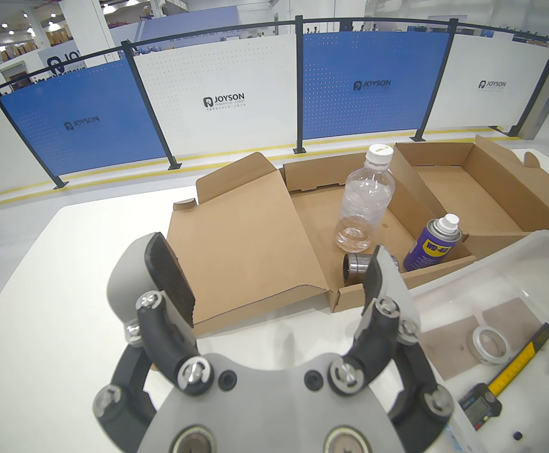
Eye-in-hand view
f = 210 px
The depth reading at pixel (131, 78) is 1.71 metres.
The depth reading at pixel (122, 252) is 0.42 metres.
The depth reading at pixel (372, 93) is 1.97 metres.
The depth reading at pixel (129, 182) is 2.17 metres.
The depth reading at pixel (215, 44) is 1.63 metres.
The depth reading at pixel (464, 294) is 0.30 metres.
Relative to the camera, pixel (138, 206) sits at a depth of 0.51 metres.
